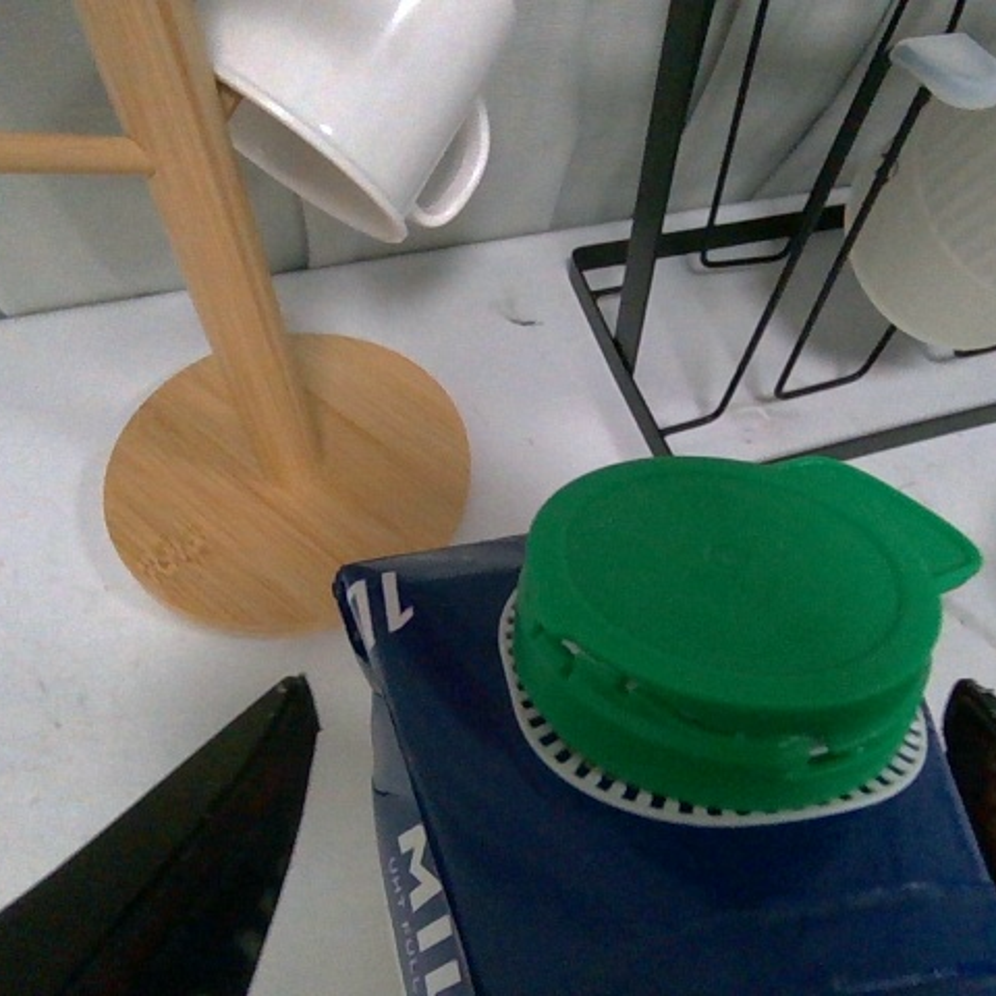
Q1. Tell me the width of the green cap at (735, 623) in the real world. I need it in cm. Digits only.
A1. 3.1

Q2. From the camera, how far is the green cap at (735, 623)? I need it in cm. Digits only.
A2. 6.0

